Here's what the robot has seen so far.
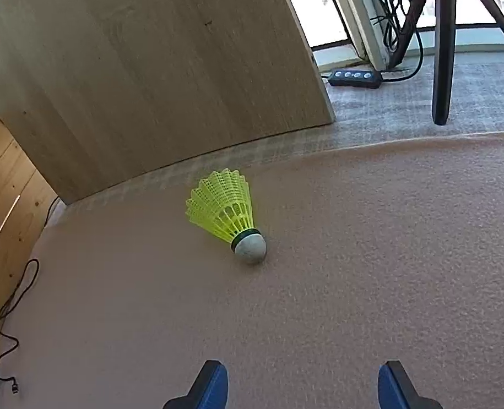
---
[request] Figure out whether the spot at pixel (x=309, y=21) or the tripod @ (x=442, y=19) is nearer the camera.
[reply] the tripod @ (x=442, y=19)
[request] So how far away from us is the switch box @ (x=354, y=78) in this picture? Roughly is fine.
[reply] 15 in
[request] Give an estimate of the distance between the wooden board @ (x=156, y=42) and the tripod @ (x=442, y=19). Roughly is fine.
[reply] 12 in
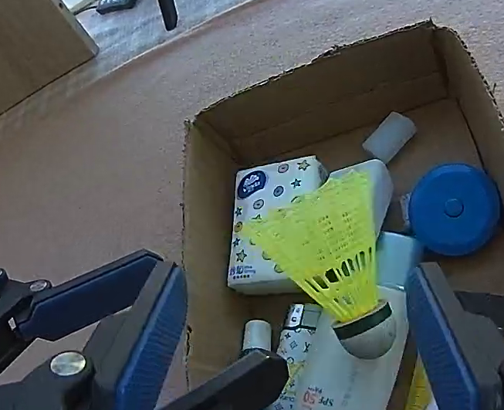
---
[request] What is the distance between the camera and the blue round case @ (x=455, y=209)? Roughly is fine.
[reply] 9 in
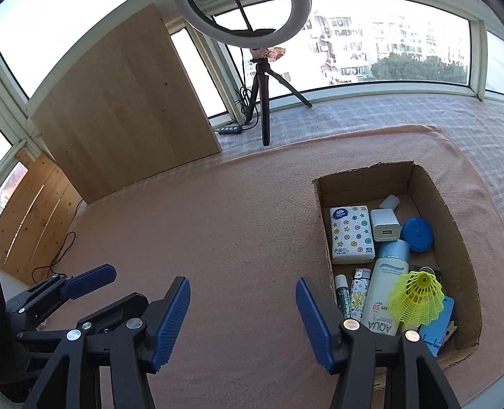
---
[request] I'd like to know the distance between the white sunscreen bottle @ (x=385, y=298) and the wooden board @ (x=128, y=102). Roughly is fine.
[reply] 24 in
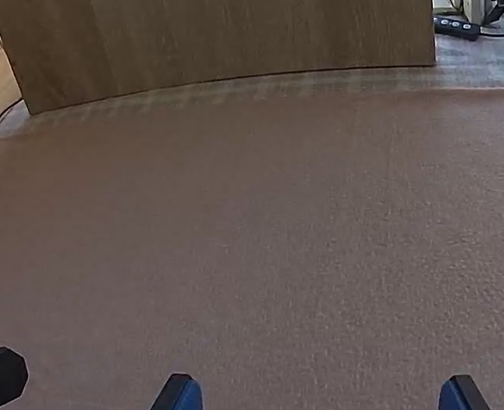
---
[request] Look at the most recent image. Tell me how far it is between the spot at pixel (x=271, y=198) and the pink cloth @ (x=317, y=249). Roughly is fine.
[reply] 3 in
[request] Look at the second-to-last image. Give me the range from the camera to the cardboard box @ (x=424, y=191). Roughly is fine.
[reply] 9 in
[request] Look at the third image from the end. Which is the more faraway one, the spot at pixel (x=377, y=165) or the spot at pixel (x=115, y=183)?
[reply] the spot at pixel (x=115, y=183)
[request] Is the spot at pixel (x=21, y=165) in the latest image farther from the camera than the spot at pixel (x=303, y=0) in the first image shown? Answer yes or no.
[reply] yes
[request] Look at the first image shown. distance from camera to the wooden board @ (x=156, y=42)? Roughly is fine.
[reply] 14 in
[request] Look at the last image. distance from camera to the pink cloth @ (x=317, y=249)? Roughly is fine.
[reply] 13 in
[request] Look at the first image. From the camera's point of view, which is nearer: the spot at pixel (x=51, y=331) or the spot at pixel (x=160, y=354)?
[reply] the spot at pixel (x=160, y=354)
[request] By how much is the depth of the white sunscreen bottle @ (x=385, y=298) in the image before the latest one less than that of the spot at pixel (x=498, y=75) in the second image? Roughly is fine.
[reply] 3 in
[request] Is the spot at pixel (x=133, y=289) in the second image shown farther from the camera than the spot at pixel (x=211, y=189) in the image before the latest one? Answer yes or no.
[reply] no
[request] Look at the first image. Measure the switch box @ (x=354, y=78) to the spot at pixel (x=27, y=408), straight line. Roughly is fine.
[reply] 24 in
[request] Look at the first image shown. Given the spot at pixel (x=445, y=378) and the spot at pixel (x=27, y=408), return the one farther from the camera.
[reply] the spot at pixel (x=27, y=408)
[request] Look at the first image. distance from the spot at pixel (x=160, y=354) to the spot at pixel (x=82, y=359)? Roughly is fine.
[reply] 5 in
